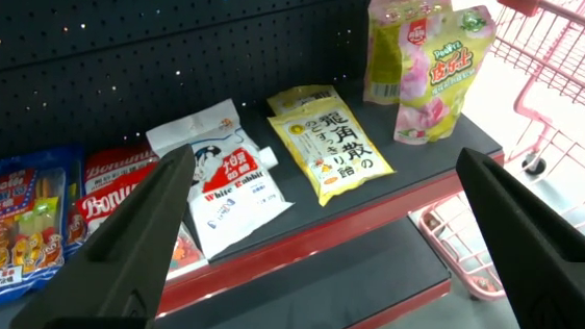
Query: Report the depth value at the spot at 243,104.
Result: Roughly 64.7 centimeters from the viewpoint.
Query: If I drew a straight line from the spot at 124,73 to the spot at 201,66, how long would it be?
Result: About 11.5 centimeters apart.
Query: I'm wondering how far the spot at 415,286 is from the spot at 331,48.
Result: approx 58.3 centimeters
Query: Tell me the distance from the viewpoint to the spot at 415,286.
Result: Approximately 81.0 centimeters.
